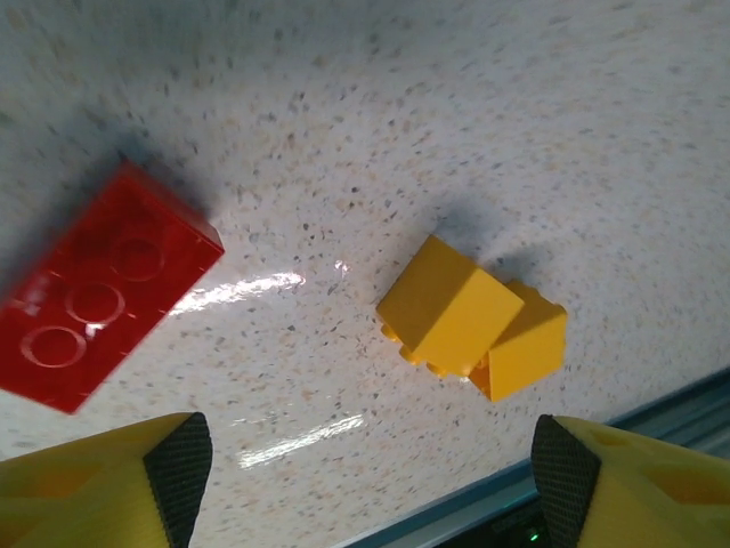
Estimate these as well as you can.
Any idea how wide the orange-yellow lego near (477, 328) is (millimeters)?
About 40 mm across.
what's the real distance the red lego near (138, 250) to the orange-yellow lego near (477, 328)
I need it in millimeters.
114 mm or so.
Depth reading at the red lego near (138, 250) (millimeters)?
I'd estimate 113 mm.
